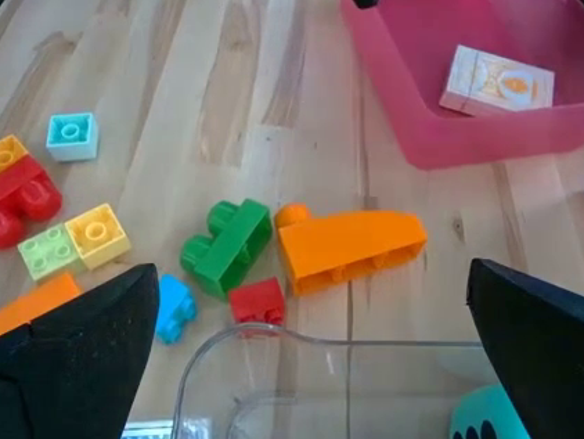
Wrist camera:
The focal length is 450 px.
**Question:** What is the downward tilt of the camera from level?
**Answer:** 59 deg.

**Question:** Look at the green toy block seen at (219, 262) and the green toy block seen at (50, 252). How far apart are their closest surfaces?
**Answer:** 0.066 meters.

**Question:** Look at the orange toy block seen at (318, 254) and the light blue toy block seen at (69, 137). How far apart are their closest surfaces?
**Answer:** 0.156 meters.

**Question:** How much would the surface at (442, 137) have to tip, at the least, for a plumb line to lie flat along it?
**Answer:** 5 deg.

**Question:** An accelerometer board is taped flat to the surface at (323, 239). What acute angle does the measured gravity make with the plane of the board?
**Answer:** 89 deg.

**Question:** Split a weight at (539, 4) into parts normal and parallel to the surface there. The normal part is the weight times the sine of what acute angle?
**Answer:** 0 deg.

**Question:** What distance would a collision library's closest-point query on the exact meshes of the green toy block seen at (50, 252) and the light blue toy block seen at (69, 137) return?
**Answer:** 0.068 meters.

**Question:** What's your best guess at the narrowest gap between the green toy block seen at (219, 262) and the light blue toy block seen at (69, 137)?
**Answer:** 0.115 meters.

